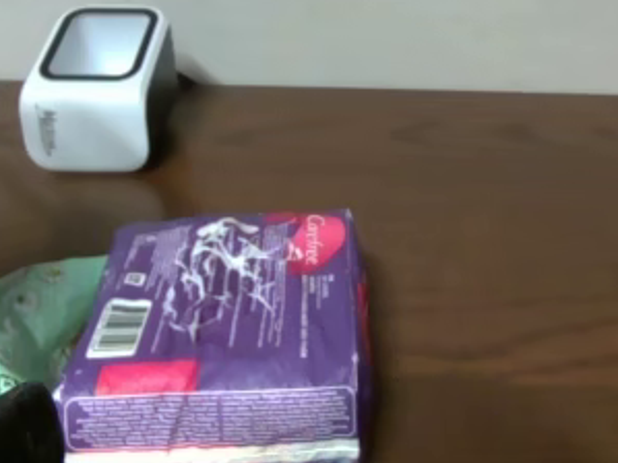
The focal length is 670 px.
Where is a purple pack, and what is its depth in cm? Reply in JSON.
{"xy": [213, 391], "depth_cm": 24.2}
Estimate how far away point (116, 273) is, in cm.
29.2
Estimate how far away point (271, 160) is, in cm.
49.6
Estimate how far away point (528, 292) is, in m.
0.371
